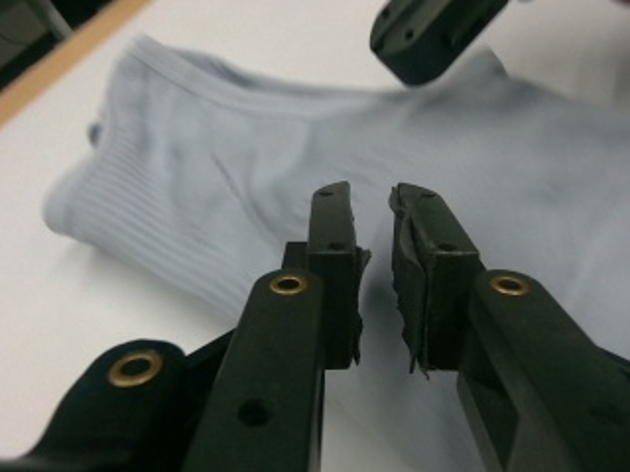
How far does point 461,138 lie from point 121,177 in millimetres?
152

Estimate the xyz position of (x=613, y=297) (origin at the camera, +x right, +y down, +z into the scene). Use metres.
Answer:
(0.097, 0.020, 0.132)

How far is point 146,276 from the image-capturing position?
20.9cm

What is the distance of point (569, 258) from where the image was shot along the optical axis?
5.49 inches

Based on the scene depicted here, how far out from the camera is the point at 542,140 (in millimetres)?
165

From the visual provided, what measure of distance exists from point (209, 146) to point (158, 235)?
0.054m

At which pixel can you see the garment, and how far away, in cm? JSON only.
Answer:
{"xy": [221, 187], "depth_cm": 18.4}

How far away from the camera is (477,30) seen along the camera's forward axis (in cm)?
13.3

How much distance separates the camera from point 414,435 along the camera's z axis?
12.8 cm

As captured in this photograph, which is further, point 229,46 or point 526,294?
point 229,46

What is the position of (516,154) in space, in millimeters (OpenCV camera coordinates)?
(80, -32, 164)

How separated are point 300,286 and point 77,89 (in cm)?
33.7

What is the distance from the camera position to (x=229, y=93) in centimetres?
22.6

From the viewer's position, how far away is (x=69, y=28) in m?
1.534

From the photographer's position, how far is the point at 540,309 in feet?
0.217

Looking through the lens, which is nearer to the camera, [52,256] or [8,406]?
[8,406]

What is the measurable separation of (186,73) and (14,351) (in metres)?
0.159

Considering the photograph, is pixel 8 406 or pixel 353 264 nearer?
pixel 353 264
